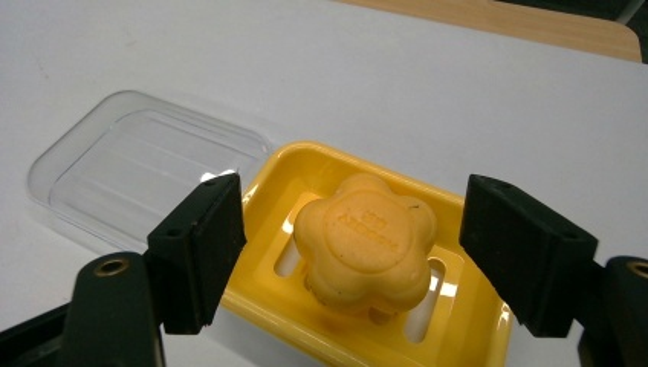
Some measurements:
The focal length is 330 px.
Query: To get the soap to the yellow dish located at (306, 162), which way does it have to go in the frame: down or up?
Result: Up
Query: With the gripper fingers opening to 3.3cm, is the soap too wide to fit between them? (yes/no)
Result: Yes
